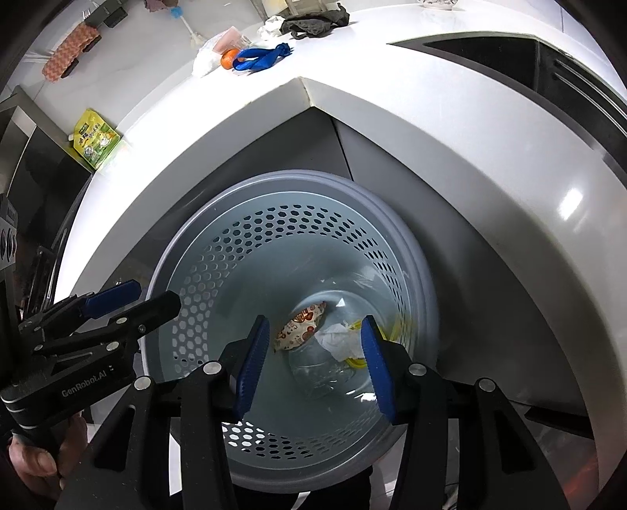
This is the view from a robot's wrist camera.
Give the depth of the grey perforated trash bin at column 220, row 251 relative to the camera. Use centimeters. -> 25.9
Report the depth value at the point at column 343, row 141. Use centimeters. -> 23.6
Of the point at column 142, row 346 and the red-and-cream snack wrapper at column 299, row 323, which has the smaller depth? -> point at column 142, row 346
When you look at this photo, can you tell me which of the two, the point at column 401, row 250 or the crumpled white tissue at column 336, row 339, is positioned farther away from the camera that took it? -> crumpled white tissue at column 336, row 339
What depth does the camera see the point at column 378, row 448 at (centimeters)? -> 10.5
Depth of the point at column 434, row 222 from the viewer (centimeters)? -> 15.4
